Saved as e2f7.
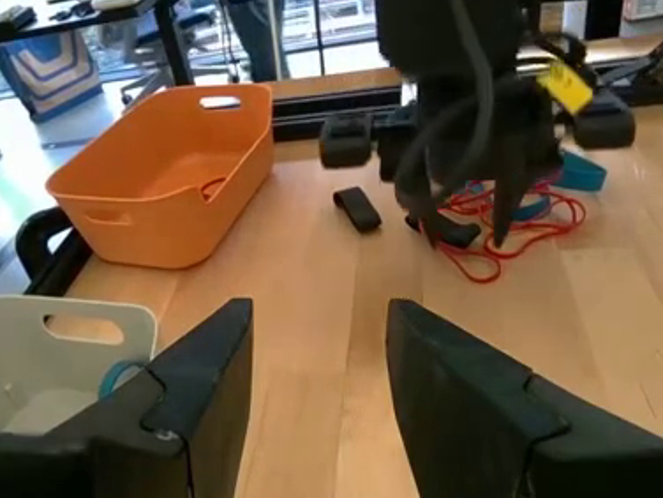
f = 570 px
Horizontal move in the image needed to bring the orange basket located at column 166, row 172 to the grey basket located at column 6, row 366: left.
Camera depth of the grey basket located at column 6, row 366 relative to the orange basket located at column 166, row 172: closer.
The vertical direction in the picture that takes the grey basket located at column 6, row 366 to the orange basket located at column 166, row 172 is up.
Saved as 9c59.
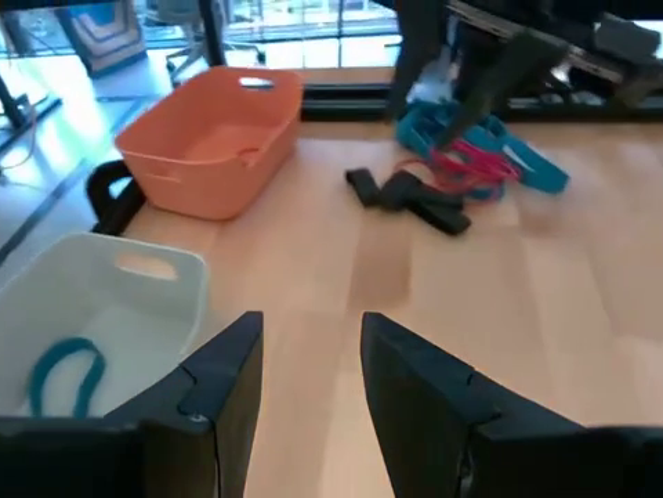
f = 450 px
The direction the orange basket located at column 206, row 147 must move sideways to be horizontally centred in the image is right.
